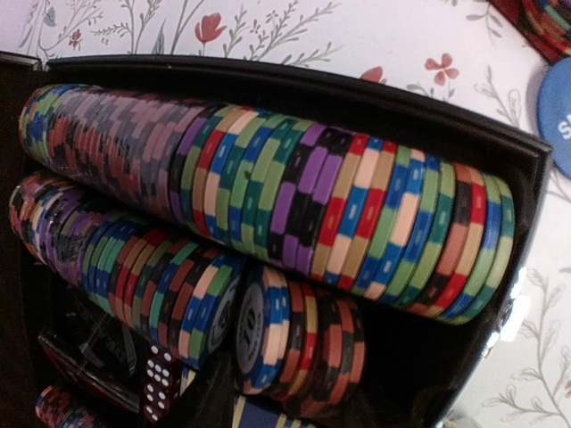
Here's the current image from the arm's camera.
Is the spot at pixel x=20, y=222 less than 5 centimetres out from the lens? (Y/N) Answer: N
How far is the spot at pixel x=252, y=235 from me, looking through this camera? Round it. Say it as you would aloud. Answer: seven centimetres
How far is it from the spot at pixel x=163, y=241 over to the spot at pixel x=389, y=102? Round it. Say it as you would aloud. Answer: seven centimetres
Estimate how far from the lens the spot at pixel x=317, y=398 is. Round it. Say it as you would aloud. Answer: six centimetres
Camera-to-spot at pixel x=163, y=241 range? Round it. Say it as you would aloud. Answer: eight centimetres
I want to know how far the spot at pixel x=389, y=102 is from the camera. Round it. Say it as you would aloud. Answer: seven centimetres
the depth at the spot at pixel x=224, y=287? Round it. Say it as you would aloud. Answer: eight centimetres
Say the depth of the spot at pixel x=261, y=37. Round it. Say it as you would aloud. Answer: eleven centimetres
